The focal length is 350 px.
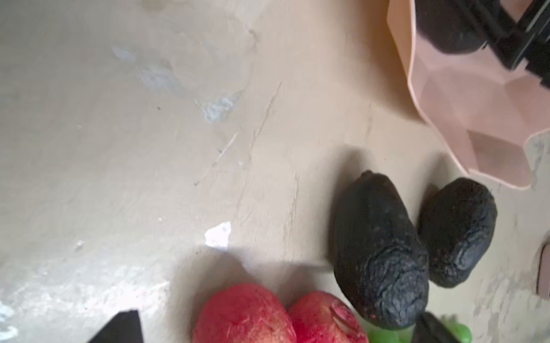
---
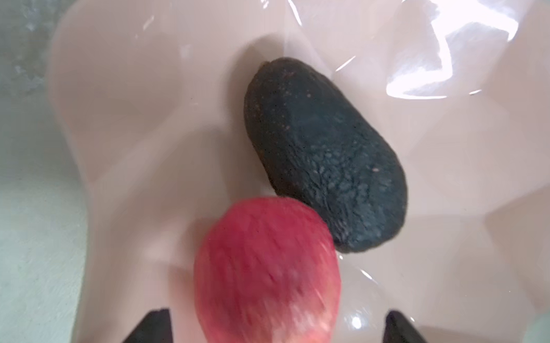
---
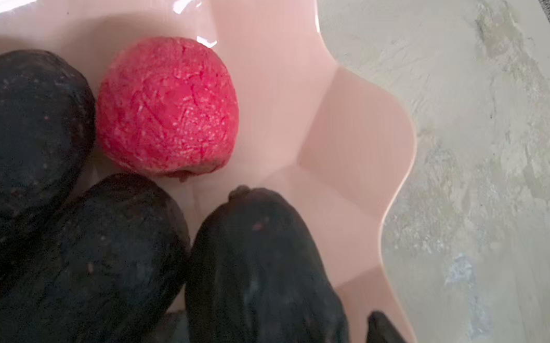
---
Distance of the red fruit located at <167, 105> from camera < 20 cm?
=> Yes.
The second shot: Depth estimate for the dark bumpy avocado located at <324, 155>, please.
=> I'd say 13.6 cm.
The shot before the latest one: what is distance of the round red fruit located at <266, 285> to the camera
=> It's 11.1 cm away.
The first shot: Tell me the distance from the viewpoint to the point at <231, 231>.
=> Depth: 21.1 cm.
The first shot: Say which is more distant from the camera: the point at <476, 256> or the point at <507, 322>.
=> Probably the point at <507, 322>.
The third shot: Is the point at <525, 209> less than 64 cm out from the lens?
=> Yes.
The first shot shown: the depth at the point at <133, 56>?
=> Depth: 16.6 cm.
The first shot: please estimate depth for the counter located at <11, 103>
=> Approximately 14.4 cm.
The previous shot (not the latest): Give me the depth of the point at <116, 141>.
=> Around 11.3 cm.
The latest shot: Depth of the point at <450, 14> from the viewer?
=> Estimated at 30.5 cm.
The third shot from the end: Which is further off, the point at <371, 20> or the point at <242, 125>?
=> That's the point at <371, 20>.
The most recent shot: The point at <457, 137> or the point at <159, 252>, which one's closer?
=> Pretty sure it's the point at <159, 252>.
